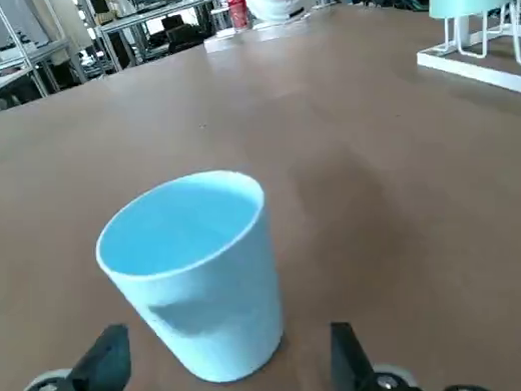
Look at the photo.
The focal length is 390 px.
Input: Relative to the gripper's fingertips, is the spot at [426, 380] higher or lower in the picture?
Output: lower
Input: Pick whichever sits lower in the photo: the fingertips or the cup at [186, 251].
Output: the fingertips
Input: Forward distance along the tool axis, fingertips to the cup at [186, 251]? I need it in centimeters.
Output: 5.3 cm
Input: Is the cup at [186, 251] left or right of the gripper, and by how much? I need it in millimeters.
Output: 27 mm to the left
